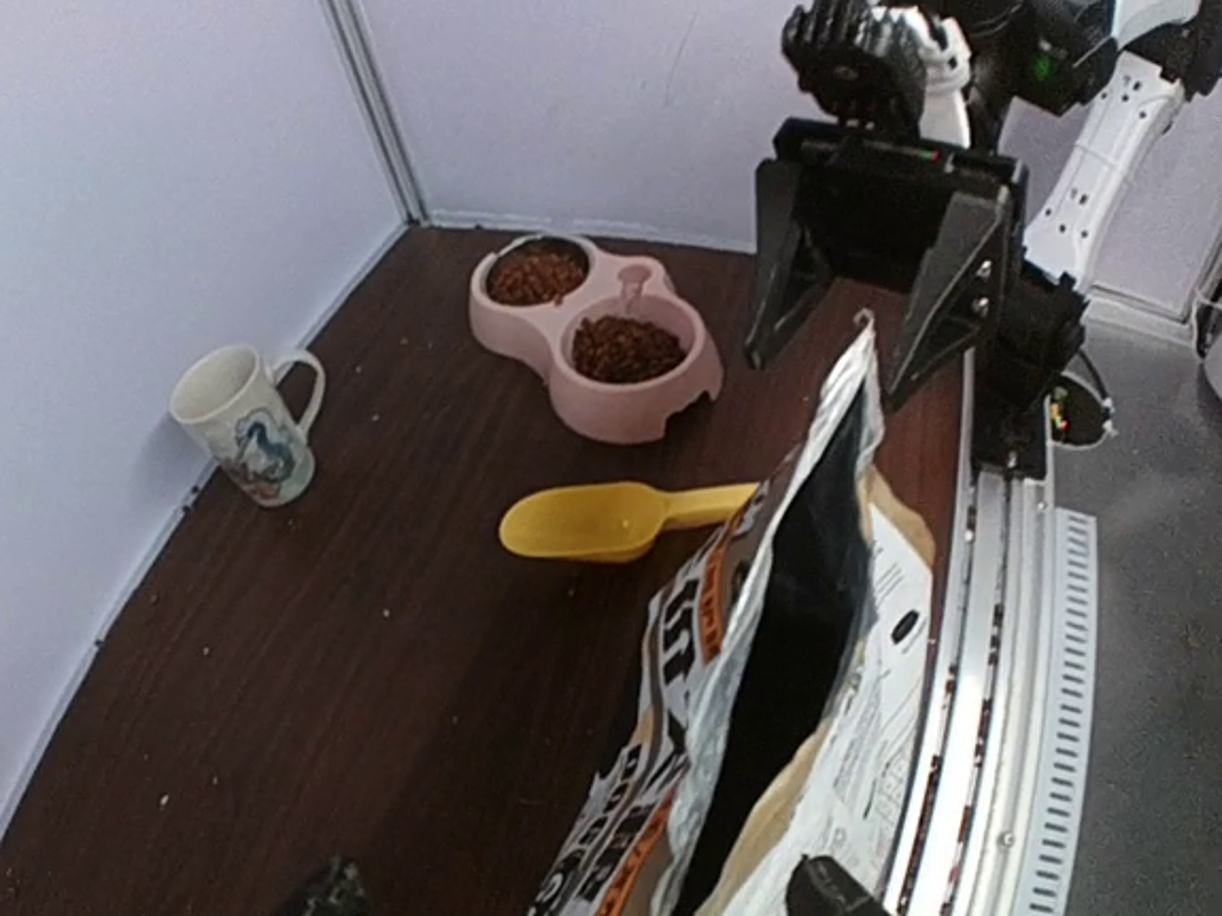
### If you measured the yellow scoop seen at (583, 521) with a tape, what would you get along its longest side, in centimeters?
The estimate for the length of the yellow scoop seen at (583, 521) is 15.5 cm.

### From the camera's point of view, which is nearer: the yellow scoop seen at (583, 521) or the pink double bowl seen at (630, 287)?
Between the pink double bowl seen at (630, 287) and the yellow scoop seen at (583, 521), the nearer to the camera turns out to be the yellow scoop.

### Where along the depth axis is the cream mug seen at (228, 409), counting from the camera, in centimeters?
The depth of the cream mug seen at (228, 409) is 53.7 cm.

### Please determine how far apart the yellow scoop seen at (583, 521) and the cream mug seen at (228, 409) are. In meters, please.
The vector from the yellow scoop seen at (583, 521) to the cream mug seen at (228, 409) has a length of 0.306 m.

